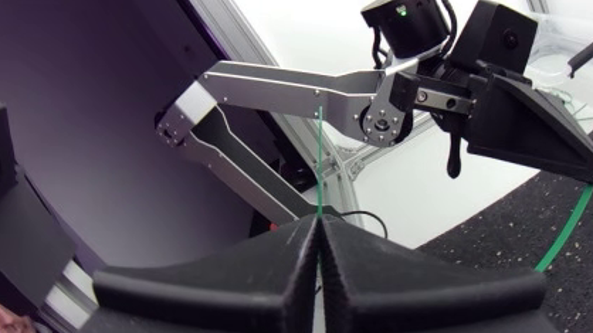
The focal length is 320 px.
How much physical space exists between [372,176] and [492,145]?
1.995 ft

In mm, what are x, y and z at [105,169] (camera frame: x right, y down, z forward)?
(-905, 32, 1339)

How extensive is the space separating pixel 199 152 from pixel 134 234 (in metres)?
1.190

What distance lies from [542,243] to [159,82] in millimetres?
2342

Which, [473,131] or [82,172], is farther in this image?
[82,172]

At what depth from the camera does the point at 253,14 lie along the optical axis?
678 millimetres

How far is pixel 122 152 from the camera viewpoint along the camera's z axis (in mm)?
1503

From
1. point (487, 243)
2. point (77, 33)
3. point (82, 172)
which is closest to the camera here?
point (487, 243)

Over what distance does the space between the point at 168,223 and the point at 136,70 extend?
3.520 feet

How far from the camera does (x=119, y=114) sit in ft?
5.225

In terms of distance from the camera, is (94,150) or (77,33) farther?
(77,33)

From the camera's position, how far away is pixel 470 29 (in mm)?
189

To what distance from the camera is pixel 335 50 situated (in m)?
0.718

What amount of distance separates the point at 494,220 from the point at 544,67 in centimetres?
50.1

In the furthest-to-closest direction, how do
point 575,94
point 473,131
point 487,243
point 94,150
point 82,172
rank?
point 94,150 > point 82,172 > point 575,94 > point 487,243 > point 473,131

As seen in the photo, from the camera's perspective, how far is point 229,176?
401 millimetres

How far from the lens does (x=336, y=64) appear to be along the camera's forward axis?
0.734 metres

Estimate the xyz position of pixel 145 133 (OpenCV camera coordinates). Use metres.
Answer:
(-0.889, -0.174, 1.741)

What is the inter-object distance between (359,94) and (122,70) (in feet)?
6.408

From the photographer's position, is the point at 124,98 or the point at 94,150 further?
the point at 124,98

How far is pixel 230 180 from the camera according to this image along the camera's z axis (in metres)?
0.404

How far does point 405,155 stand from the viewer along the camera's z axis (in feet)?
2.449

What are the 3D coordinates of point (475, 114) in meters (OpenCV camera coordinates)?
(0.103, -0.029, 0.164)
